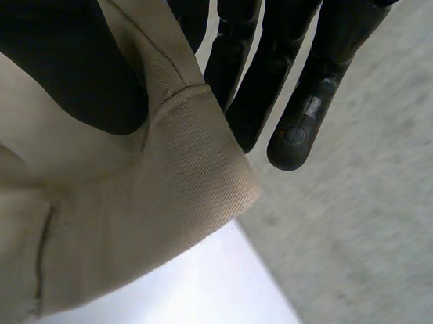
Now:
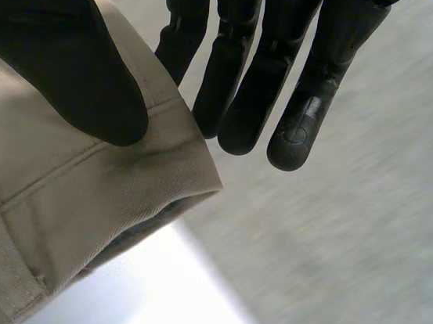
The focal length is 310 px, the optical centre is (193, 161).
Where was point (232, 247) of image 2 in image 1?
[286, 252]
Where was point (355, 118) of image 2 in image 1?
[412, 145]
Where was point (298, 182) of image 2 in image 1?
[353, 199]
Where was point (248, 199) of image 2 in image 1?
[304, 210]
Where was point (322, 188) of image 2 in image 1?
[375, 206]
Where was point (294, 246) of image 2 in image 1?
[344, 257]
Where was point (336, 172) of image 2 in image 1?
[390, 193]
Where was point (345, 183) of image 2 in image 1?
[399, 203]
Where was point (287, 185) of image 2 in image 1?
[342, 200]
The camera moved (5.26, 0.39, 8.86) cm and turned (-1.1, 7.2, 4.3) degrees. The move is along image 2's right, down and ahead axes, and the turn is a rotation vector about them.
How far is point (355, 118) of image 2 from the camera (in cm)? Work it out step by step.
Same point in image 1: (412, 145)
Lens distortion: small
With the camera's turn undone = (412, 145) rotated by (1.1, -7.2, -4.3) degrees = (357, 127)
Shift in y = 127 - 118 = 9 px, too small to triangulate
Depth ≈ 52.2 cm
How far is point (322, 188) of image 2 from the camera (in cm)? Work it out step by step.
Same point in image 1: (375, 206)
Lens distortion: small
With the camera's turn undone = (375, 206) rotated by (1.1, -7.2, -4.3) degrees = (328, 186)
Shift in x = 328 - 322 = 6 px, too small to triangulate
Depth ≈ 54.6 cm
